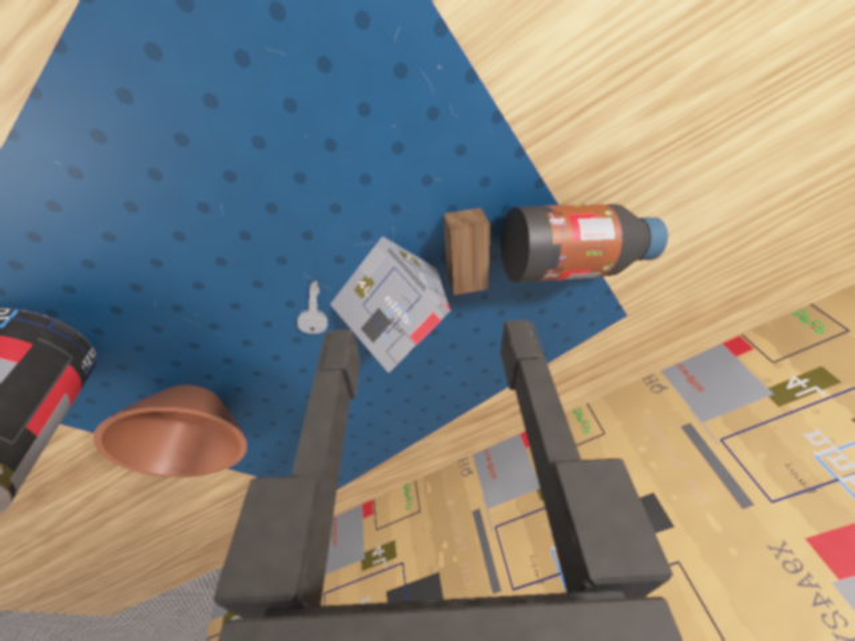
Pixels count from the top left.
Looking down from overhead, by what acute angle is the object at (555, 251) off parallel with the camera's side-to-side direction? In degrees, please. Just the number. 3
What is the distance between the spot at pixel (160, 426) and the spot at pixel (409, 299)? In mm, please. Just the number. 256
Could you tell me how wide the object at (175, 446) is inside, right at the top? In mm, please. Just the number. 95
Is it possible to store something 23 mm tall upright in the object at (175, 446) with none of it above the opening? Yes.
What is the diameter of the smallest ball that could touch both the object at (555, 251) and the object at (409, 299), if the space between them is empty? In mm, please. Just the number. 46
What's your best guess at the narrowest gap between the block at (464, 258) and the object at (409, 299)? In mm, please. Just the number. 8
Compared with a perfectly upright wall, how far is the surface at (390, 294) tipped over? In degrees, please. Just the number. 45
